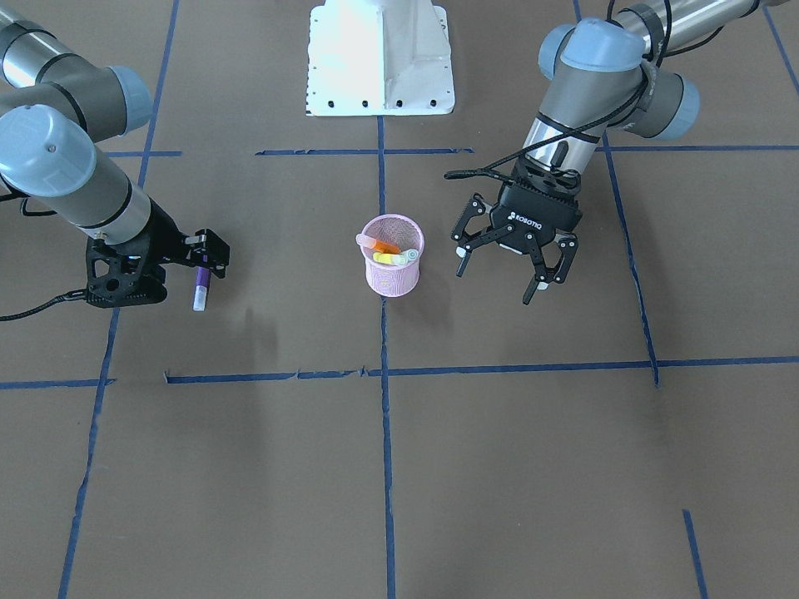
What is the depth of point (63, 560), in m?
0.722
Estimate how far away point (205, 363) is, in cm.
82.8
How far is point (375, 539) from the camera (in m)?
0.742
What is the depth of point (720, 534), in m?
0.758
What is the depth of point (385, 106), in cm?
101.4
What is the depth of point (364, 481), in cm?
77.3
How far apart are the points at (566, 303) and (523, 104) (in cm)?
40.7
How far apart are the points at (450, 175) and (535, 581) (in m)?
0.627
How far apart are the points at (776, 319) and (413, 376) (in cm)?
57.3
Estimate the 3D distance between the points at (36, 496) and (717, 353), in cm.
97.7
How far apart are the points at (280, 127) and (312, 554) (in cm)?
69.7
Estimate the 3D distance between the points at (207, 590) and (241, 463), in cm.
15.5
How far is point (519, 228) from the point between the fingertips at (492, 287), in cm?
9.1
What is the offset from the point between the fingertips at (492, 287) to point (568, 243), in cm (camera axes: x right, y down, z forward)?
8.4, -5.1, -5.7
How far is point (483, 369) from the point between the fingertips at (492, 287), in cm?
15.5
